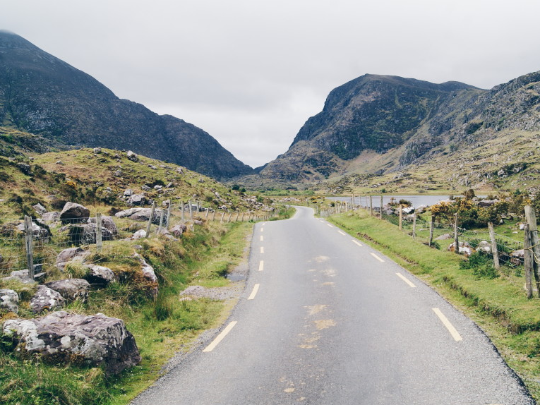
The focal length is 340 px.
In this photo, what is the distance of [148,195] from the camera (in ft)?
141

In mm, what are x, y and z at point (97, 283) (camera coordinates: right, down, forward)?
(-4523, 2156, 9526)

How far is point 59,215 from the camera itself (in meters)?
20.0

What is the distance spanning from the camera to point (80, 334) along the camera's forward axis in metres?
6.23

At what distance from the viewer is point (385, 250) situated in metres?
17.5

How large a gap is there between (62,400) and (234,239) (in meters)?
18.8

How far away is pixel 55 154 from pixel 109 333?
54.7 m

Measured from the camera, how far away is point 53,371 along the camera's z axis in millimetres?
5541

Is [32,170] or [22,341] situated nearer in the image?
[22,341]

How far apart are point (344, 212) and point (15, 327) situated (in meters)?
42.9

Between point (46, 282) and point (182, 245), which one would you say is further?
point (182, 245)

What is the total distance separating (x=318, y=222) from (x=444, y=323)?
26836mm

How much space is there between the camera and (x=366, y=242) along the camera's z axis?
20.6m

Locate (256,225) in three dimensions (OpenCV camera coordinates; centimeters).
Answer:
(-123, 234, 3466)

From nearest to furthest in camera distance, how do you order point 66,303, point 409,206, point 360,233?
point 66,303 < point 360,233 < point 409,206

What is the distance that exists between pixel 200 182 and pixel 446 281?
5278 cm

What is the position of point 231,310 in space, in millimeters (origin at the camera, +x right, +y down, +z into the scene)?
(-1042, 3048, 9779)

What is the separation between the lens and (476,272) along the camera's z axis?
1074 centimetres

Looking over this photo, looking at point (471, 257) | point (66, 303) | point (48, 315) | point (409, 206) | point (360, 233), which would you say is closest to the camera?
point (48, 315)

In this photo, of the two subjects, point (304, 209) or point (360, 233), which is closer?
point (360, 233)

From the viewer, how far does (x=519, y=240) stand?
19567 mm

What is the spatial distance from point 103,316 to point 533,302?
9.41 meters

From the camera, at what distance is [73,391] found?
5238mm
